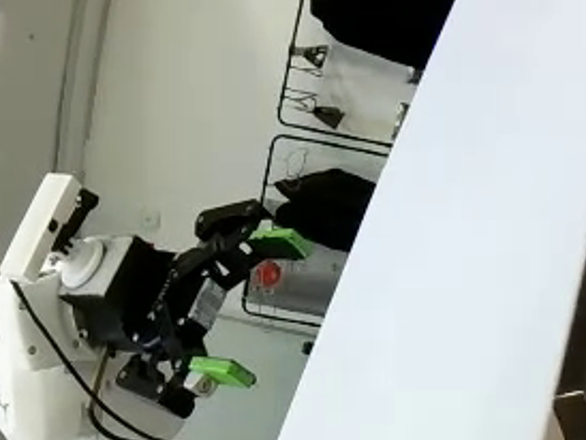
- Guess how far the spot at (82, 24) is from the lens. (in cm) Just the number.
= 403.4
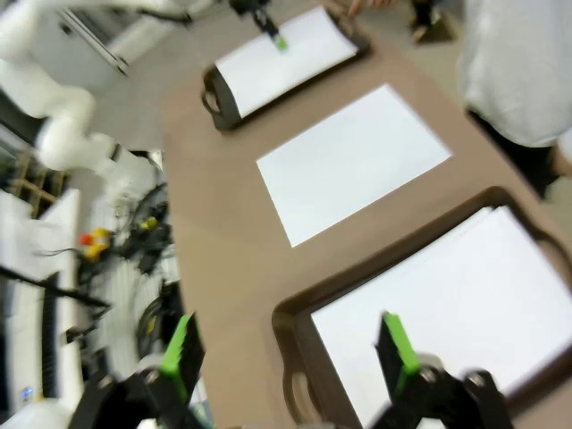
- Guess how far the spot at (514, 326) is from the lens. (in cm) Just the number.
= 32.2
